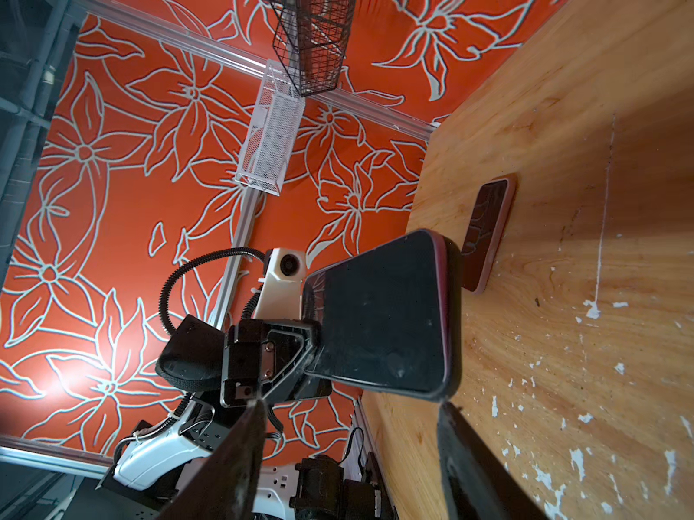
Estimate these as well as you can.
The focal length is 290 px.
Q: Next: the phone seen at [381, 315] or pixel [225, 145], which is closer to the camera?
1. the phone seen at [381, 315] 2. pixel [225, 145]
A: 1
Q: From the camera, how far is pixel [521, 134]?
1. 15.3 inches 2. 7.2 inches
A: 1
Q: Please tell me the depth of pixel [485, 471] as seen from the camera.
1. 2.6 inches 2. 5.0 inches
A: 1
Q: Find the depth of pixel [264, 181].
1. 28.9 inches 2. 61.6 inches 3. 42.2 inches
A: 1
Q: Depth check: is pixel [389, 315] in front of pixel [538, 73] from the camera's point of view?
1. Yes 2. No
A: 1
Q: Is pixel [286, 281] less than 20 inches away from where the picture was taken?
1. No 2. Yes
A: 2
